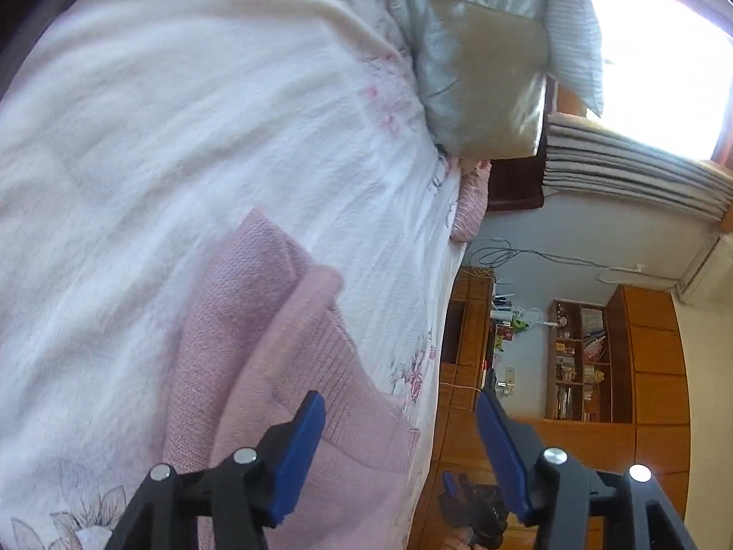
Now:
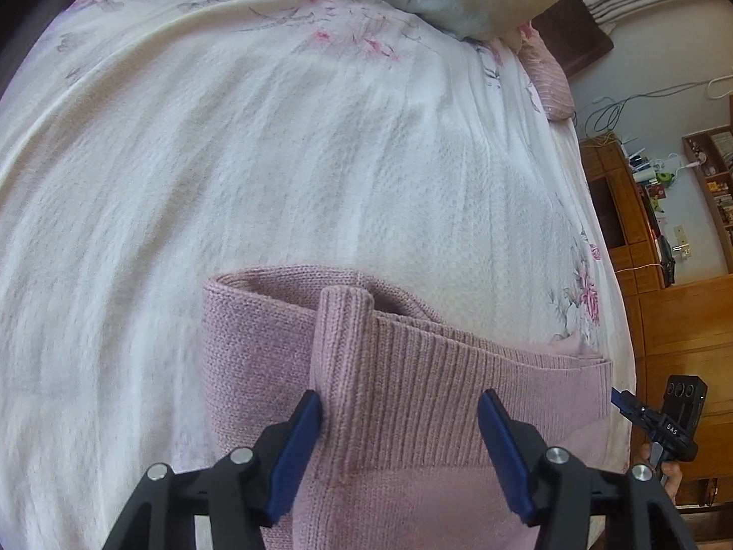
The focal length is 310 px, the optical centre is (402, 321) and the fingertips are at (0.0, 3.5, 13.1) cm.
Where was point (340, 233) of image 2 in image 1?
[306, 236]
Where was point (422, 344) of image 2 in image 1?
[333, 335]
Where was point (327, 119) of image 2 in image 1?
[341, 156]
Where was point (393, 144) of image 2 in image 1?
[360, 199]
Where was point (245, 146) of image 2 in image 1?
[297, 136]
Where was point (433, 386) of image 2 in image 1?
[327, 366]
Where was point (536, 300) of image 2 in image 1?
[382, 359]
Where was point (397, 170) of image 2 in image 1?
[352, 218]
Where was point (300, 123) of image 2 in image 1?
[328, 146]
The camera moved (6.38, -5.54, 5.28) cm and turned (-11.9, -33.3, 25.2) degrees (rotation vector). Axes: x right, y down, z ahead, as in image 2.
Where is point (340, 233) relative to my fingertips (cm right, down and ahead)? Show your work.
Same point in image 1: (306, 236)
Lens distortion: small
With the camera's turn undone = (306, 236) rotated by (11.9, 33.3, -25.2) degrees = (442, 179)
Shift in x = 442 - 340 = 102 px
Pixels from centre = 442 - 402 = 40 px
Depth = (focal length * move right - pixels from centre * move ahead) / shift = (310 * 6.38 - 40 * 5.28) / 102 = (1977.8 - 211.2) / 102 = 1766.6 / 102 = 17.3 cm
Right of the camera ~ -3.6 cm
Down from the camera ~ -5.2 cm
From the fingertips = (right, down, depth) - fingertips = (-3.6, -5.2, 17.3) - (0.0, 3.5, 13.1) = (-3.6, -8.7, 4.2) cm
Would closing now pinch that exact spot? no
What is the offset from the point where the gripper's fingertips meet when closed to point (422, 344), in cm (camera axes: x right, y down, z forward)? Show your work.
Same point in image 1: (333, 335)
Lens distortion: small
With the camera's turn undone = (333, 335) rotated by (11.9, 33.3, -25.2) degrees = (512, 258)
Shift in x = 512 - 422 = 90 px
Pixels from centre = 512 - 402 = 110 px
Depth = (focal length * move right - pixels from centre * move ahead) / shift = (310 * 6.38 - 110 * 5.28) / 90 = (1977.8 - 580.8) / 90 = 1397 / 90 = 15.5 cm
Right of the camera = (x - centre x) * depth / focal length = (422 - 402) * 15.5 / 310 = 1.0 cm
Down from the camera = (y - centre y) * depth / focal length = (344 - 321) * 15.5 / 310 = 1.1 cm
From the fingertips = (right, down, depth) - fingertips = (1.0, 1.1, 15.5) - (0.0, 3.5, 13.1) = (1.0, -2.4, 2.4) cm
Would closing now pinch that exact spot? no
